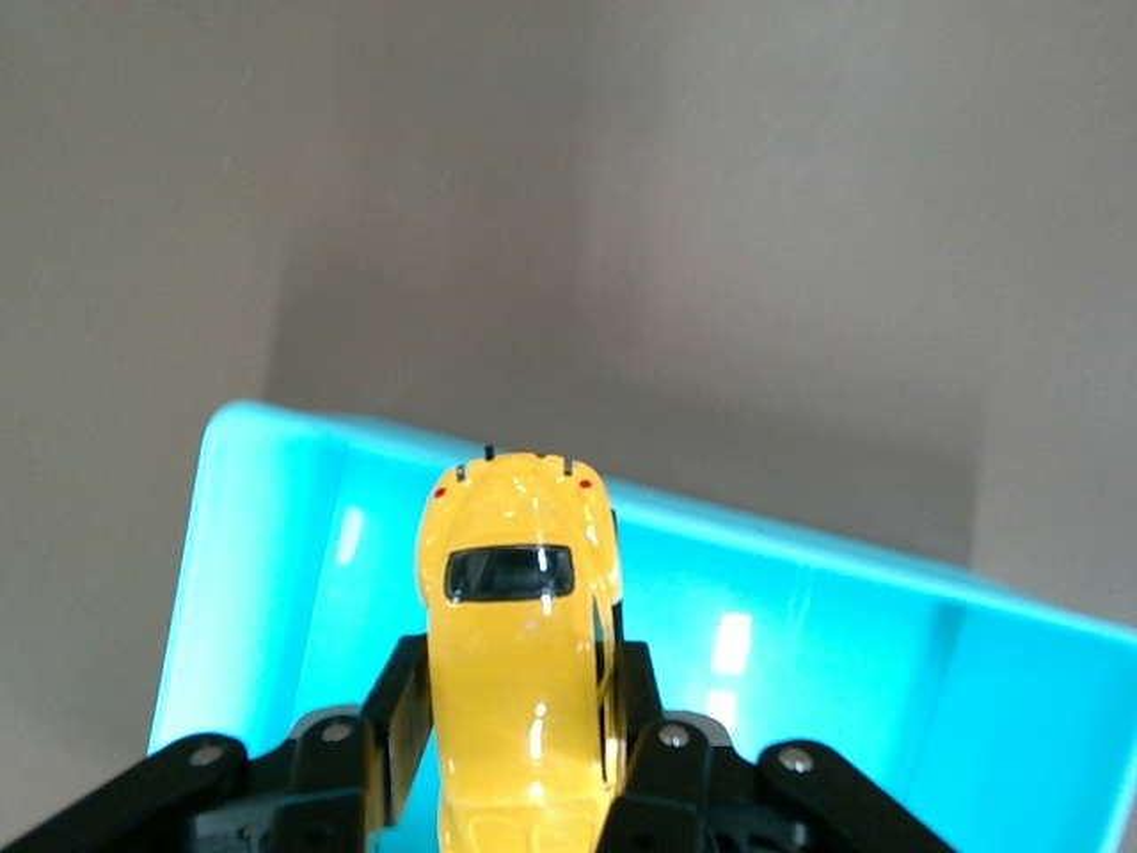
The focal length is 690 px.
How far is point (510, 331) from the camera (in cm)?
32.1
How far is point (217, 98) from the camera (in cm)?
32.4
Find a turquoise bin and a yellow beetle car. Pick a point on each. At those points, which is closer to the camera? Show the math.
Turquoise bin: at (985, 702), depth ≈ 28.7 cm
Yellow beetle car: at (519, 558), depth ≈ 14.5 cm
Comparison: 14.5 < 28.7
Closer to the camera: yellow beetle car
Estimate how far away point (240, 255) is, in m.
0.33
